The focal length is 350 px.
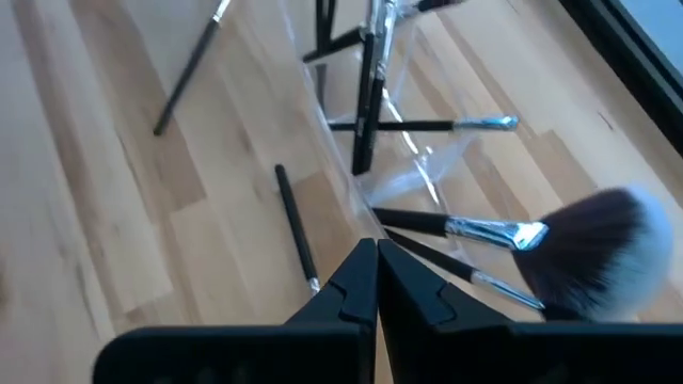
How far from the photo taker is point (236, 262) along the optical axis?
233mm

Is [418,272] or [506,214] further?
[506,214]

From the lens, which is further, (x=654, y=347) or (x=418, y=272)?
(x=418, y=272)

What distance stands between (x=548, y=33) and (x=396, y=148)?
0.16 metres

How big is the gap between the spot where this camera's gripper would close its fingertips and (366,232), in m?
0.13

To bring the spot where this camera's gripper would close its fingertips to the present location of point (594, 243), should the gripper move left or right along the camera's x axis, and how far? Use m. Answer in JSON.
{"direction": "right", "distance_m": 0.086}

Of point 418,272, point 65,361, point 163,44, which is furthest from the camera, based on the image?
point 163,44

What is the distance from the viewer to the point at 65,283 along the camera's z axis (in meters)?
0.23

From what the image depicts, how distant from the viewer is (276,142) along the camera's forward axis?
0.25 m

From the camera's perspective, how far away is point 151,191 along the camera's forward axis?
9.67 inches

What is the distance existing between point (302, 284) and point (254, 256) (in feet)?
0.12

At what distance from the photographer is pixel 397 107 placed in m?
0.26

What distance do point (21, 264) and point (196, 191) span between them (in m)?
0.13

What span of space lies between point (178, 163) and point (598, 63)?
327mm

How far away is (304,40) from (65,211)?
0.22m

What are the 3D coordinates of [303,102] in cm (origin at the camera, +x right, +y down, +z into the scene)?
(-3.3, -6.8, 26.1)

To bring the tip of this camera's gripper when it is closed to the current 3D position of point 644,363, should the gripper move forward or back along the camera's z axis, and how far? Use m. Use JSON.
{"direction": "back", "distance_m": 0.074}

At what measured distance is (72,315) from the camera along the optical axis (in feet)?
0.74

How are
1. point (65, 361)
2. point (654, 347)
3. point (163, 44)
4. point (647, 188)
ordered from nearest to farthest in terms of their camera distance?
1. point (654, 347)
2. point (65, 361)
3. point (647, 188)
4. point (163, 44)

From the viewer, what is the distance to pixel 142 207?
24.3 centimetres

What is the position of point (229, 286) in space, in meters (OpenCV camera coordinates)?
(-0.078, 0.062, 0.229)

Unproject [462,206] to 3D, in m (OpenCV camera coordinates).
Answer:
(0.080, 0.010, 0.240)

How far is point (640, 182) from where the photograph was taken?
24.1 centimetres

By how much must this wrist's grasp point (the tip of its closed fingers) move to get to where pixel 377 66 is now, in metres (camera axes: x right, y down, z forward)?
(0.005, -0.085, 0.074)

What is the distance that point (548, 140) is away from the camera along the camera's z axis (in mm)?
251

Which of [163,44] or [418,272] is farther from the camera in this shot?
[163,44]

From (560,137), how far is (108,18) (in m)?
0.37
